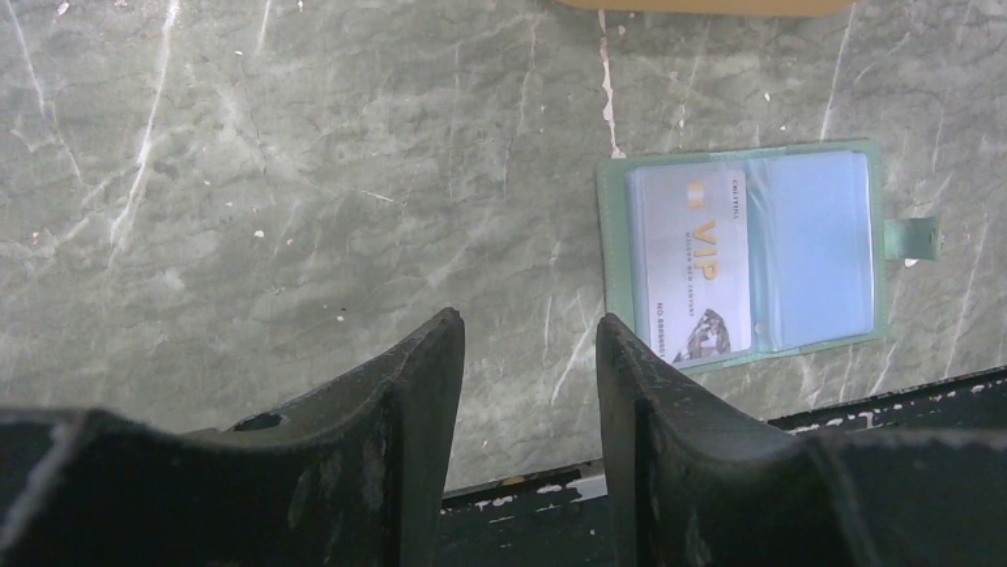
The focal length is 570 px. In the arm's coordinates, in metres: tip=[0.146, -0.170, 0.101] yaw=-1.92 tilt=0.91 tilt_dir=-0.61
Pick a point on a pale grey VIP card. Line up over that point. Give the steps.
Pale grey VIP card: at (694, 243)
Spot straight below the gripper: (466, 293)
Error right in the image ≈ 0.100 m
Error up in the image ≈ 0.023 m
Image right, in the arm's axes = (cos(yaw), sin(yaw)) = (cos(-1.92), sin(-1.92)) = (-0.342, -0.940)
Image up, in the arm's axes = (-sin(yaw), cos(yaw)) = (0.940, -0.342)
Move = error right · image right + error up · image up = 0.100 · (-0.342, -0.940) + 0.023 · (0.940, -0.342) = (-0.013, -0.102) m
New position = tip + move = (0.146, -0.170) + (-0.013, -0.102) = (0.133, -0.272) m
Distance to move = √((-0.013)² + (-0.102)²) = 0.103 m
Already lined up (within 0.02 m)? 0.103 ≥ 0.02, so no
